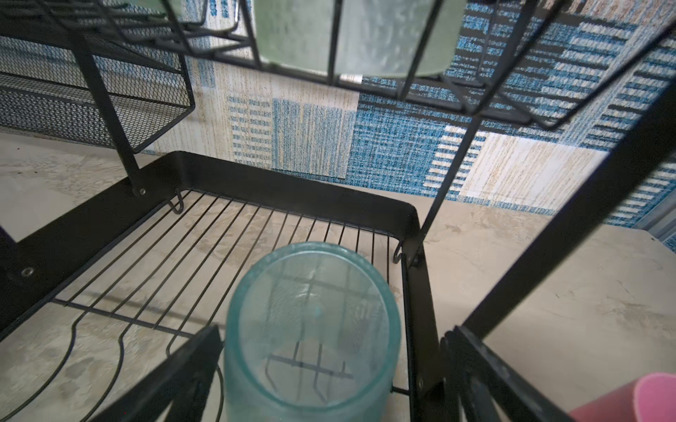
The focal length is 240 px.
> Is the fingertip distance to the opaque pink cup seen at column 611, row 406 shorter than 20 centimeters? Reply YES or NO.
YES
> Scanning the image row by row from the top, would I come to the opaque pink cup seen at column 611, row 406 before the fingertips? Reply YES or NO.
NO
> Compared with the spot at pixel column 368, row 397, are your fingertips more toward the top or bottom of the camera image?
top
